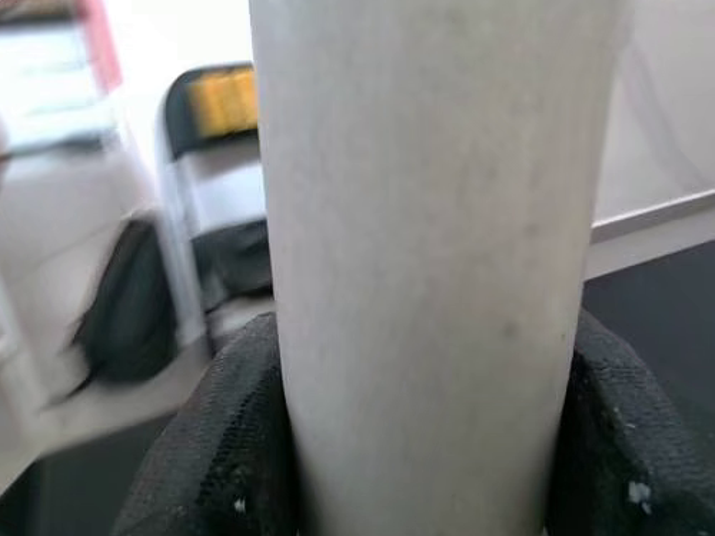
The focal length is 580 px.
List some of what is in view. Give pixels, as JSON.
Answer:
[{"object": "dark folding chair", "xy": [210, 143]}, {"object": "dark bag", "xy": [132, 325]}]

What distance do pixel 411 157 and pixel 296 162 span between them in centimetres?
1.2

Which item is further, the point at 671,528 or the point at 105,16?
the point at 105,16

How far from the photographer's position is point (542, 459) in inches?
2.71

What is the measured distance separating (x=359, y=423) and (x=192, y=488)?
0.72 inches

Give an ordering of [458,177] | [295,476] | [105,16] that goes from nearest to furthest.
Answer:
[458,177] < [295,476] < [105,16]

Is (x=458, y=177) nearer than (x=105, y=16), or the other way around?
(x=458, y=177)

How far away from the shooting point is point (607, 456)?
0.207ft

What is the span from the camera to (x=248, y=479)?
62 millimetres

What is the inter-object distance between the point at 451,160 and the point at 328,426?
3.3 centimetres

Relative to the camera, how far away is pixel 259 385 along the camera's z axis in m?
0.071

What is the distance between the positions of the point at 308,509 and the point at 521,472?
0.028 m

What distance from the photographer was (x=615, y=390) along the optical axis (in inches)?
2.60

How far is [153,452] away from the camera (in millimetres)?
65

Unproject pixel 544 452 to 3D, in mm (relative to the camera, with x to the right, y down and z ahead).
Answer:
(22, 22, 68)

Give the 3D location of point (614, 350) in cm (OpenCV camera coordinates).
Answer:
(3.2, 1.0, 7.2)

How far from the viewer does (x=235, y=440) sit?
0.210 feet

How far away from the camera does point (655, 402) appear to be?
0.211 ft
